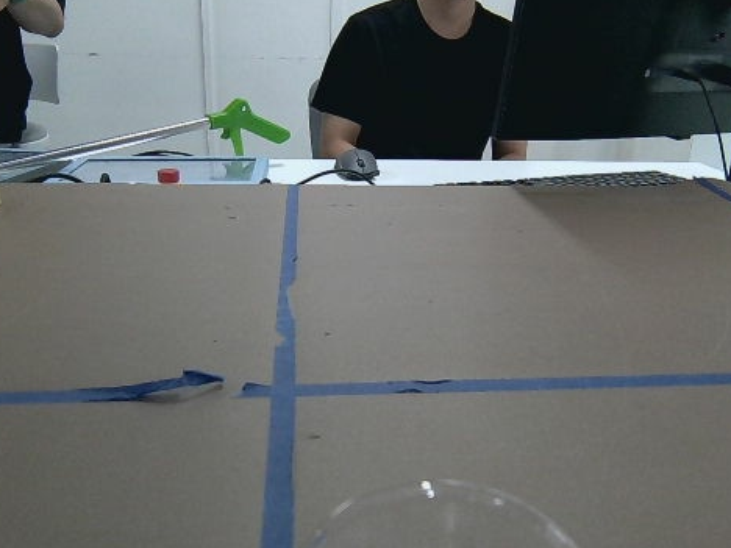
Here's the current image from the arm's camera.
Measure how far the spot at x=609, y=461 and the spot at x=92, y=428 are from each other.
a. 19.6 centimetres
b. 13.2 centimetres
a. 19.6 centimetres

In this picture, how far from the camera is the spot at x=92, y=428?
a. 27.7 centimetres
b. 44.0 centimetres
c. 17.5 centimetres
a. 27.7 centimetres

what depth is the spot at x=483, y=476 at
a. 9.3 centimetres
b. 15.4 centimetres
c. 5.7 centimetres
d. 25.3 centimetres
d. 25.3 centimetres

Which is nearer to the camera, would you say: the spot at x=206, y=47 or the spot at x=246, y=431?
a. the spot at x=246, y=431
b. the spot at x=206, y=47
a. the spot at x=246, y=431

When you look at this photo, can you tell me which of the two, the spot at x=459, y=141 or the spot at x=609, y=461, is positioned farther away from the camera that took it?
a. the spot at x=609, y=461
b. the spot at x=459, y=141
b. the spot at x=459, y=141

Does the gap between the lens and the spot at x=97, y=420 exceed 12 centimetres?
a. No
b. Yes
b. Yes

How far does the spot at x=459, y=141 sit from the spot at x=483, y=476?
a. 32.4 centimetres
b. 145.3 centimetres
c. 68.6 centimetres
b. 145.3 centimetres

